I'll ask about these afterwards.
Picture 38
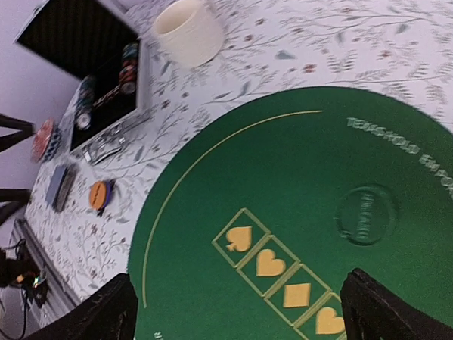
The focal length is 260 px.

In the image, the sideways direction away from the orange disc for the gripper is right.
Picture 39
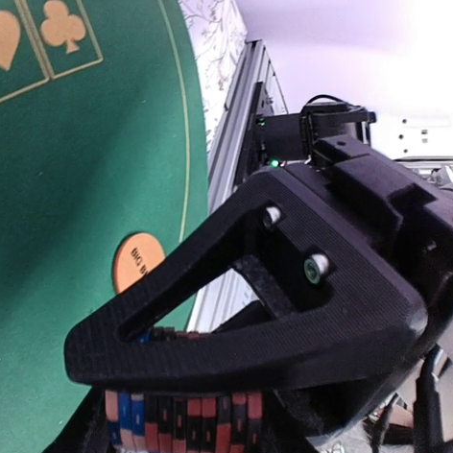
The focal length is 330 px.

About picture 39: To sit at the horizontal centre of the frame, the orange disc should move right.
